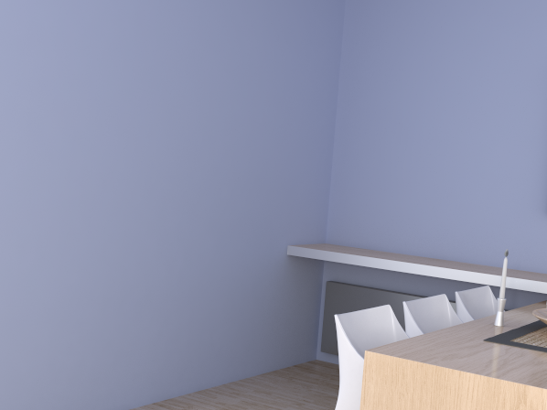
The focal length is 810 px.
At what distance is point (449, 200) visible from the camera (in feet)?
17.0

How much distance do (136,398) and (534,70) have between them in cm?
300

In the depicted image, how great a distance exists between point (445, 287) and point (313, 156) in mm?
1253

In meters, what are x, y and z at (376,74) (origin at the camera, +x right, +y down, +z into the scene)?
(0.70, -0.88, 5.51)

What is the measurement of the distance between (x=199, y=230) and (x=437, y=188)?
161cm

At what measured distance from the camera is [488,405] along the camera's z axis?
8.42ft

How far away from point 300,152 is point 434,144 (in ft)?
2.88

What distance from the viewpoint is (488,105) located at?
503cm

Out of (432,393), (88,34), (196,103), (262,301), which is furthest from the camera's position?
(262,301)

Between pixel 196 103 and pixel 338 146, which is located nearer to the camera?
pixel 196 103

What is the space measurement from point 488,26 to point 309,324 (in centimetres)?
232

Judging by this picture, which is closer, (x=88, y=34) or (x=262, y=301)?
(x=88, y=34)

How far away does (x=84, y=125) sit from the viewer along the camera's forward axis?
13.0 feet

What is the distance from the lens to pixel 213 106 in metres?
4.67

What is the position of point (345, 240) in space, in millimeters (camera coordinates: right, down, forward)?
(502, 246, 5640)

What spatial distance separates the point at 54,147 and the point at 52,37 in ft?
1.60

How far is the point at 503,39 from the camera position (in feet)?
16.3

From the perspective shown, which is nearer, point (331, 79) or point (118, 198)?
point (118, 198)

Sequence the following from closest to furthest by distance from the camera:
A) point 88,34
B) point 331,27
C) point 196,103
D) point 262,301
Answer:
point 88,34, point 196,103, point 262,301, point 331,27

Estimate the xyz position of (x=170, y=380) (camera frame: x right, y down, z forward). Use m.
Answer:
(-0.58, 0.99, 4.57)

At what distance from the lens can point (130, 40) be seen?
414 centimetres

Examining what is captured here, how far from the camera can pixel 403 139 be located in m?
5.38

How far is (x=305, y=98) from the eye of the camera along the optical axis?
538 centimetres
